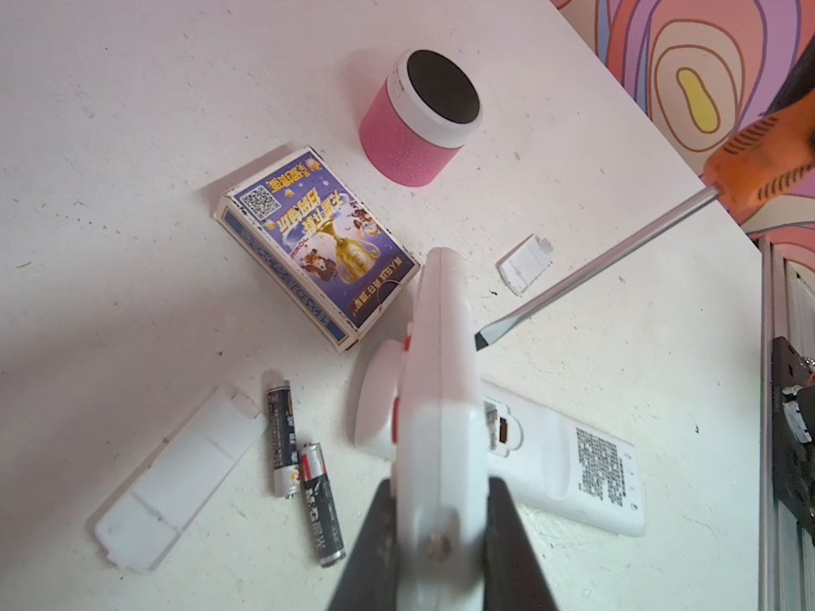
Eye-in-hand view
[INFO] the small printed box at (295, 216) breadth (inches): 2
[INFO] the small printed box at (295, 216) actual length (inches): 3
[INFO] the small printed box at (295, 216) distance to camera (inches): 9
